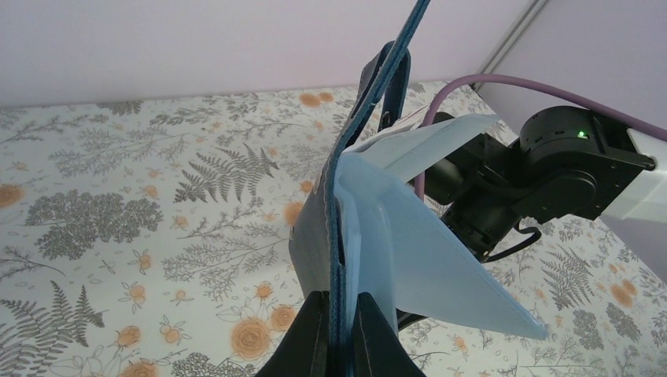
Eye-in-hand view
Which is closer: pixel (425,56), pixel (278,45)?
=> pixel (278,45)
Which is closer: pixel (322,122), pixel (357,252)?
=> pixel (357,252)
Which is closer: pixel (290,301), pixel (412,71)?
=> pixel (290,301)
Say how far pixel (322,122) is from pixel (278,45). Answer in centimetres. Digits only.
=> 14.9
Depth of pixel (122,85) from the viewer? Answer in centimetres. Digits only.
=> 48.5
